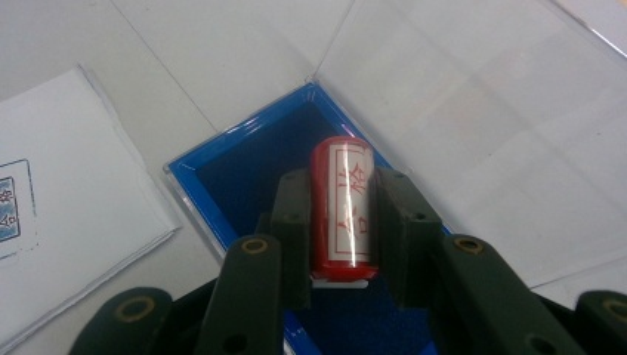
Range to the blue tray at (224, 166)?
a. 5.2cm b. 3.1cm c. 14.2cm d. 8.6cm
c. 14.2cm
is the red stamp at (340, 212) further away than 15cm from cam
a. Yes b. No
b. No
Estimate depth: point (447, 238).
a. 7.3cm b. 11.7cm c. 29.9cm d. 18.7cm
a. 7.3cm
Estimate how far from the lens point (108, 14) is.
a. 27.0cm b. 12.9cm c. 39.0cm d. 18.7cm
d. 18.7cm
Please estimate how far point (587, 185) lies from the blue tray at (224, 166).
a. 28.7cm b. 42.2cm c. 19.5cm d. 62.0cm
c. 19.5cm
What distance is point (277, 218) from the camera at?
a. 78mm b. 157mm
a. 78mm
